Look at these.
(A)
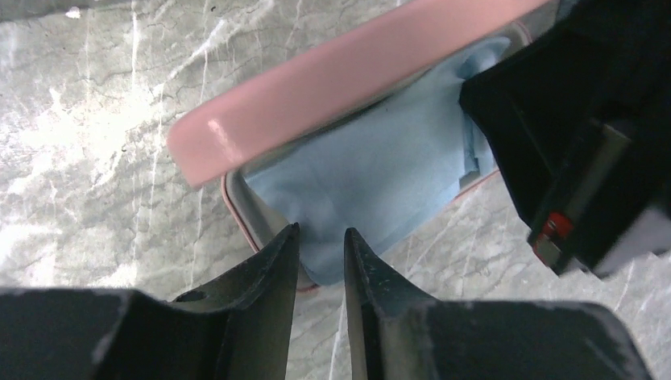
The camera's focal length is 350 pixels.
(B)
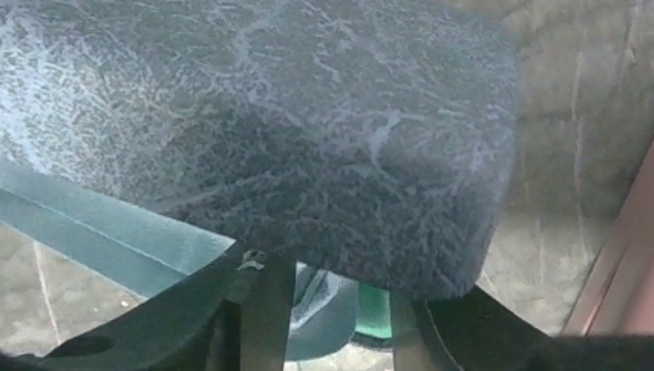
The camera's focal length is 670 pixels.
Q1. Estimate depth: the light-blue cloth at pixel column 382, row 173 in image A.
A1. 0.159m

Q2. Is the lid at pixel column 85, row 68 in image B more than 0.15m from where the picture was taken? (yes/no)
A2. no

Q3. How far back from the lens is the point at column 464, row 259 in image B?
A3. 0.067m

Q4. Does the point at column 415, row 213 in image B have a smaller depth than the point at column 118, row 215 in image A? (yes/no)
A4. yes

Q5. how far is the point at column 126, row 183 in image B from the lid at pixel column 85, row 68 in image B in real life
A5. 0.012m

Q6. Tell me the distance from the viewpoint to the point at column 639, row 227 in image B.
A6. 0.129m

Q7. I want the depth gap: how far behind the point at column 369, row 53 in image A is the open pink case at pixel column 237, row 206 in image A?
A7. 0.079m

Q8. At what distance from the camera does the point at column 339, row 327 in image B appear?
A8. 0.156m

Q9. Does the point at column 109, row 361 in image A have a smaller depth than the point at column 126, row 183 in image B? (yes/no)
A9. yes

